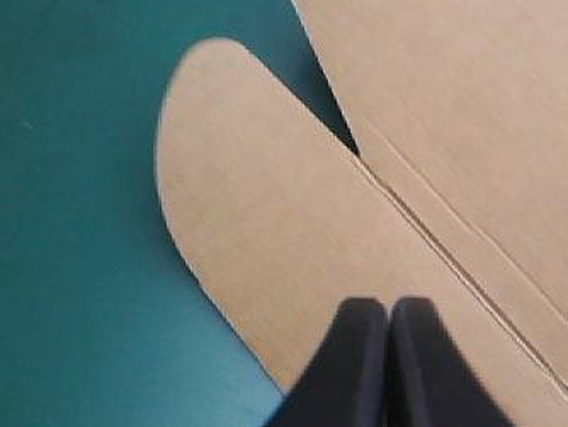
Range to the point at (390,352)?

10.2 centimetres

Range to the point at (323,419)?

8.7 centimetres

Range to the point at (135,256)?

38.3 centimetres

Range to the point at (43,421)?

37.0 centimetres

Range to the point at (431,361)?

9.9 centimetres

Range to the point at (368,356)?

10.0 centimetres

